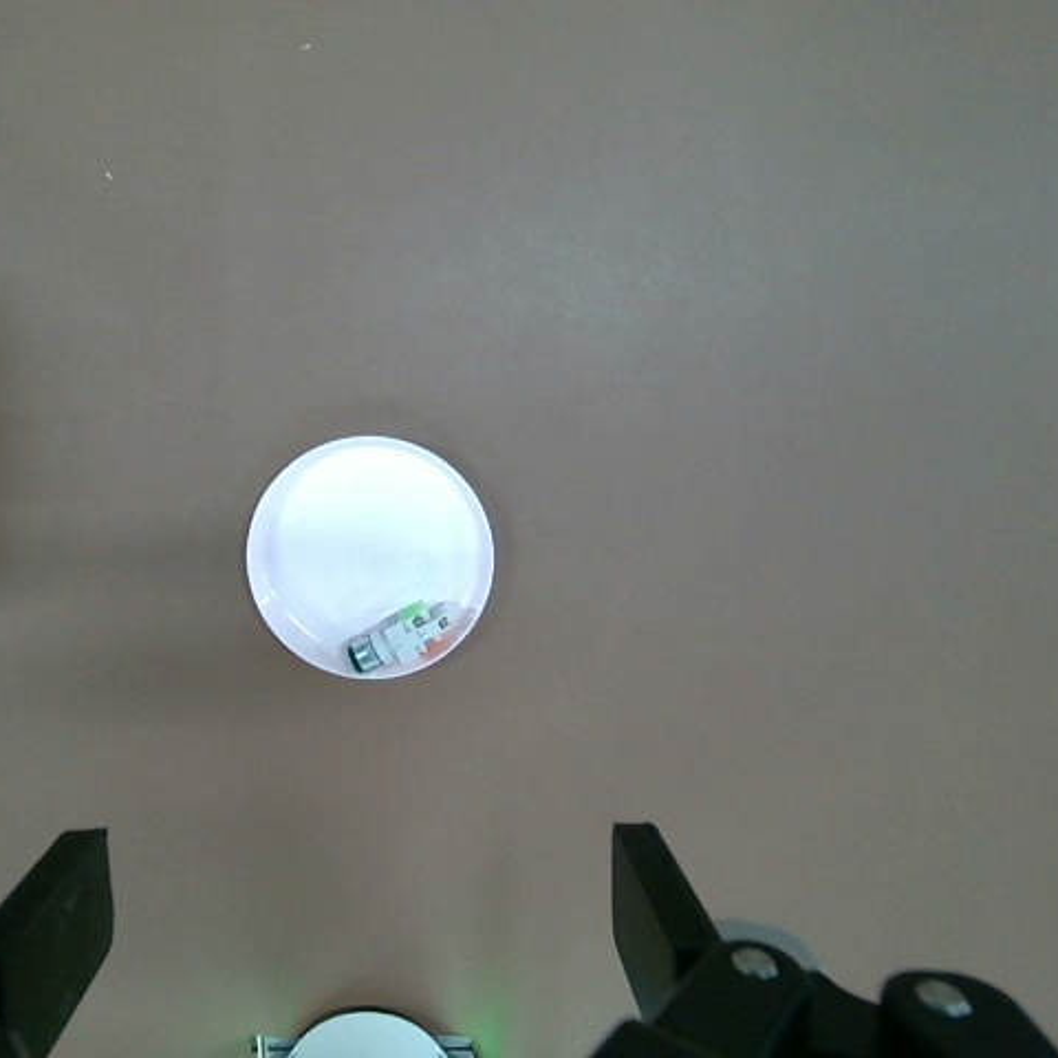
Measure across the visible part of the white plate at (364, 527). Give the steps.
True span ≈ 18.4 cm
Opposite edges: (247, 557), (492, 557)
Apparent span = 492 - 247 = 245 px
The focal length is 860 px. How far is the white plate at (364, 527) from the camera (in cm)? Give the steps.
Distance = focal length × true span / apparent span = 860 × 18.4 / 245 = 64.6 cm
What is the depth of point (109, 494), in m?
0.65
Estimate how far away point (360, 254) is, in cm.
61.9
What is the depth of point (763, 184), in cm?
60.9
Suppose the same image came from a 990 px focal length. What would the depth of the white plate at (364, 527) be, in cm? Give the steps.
Distance = focal length × true span / apparent span = 990 × 18.4 / 245 = 74.4 cm
